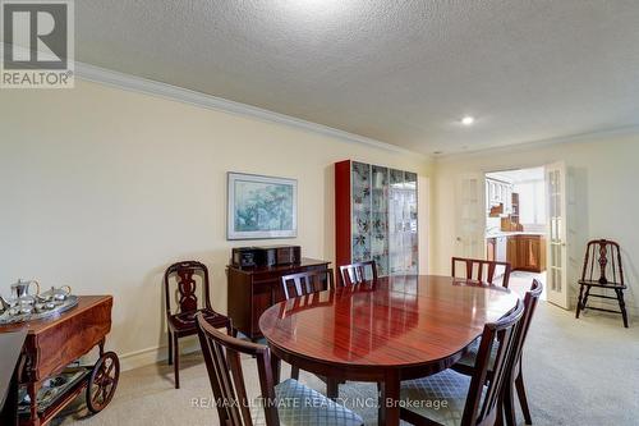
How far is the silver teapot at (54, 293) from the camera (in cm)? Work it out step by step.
Endpoints: (39, 295), (71, 293)
Actual size ≈ 19.3 cm
Size in the image = √((71 - 39)² + (295 - 293)²) = 32 px
Focal length ≈ 310 px
Depth = focal length × actual size / size in the image = 310 × 19.3 / 32 = 187.0 cm
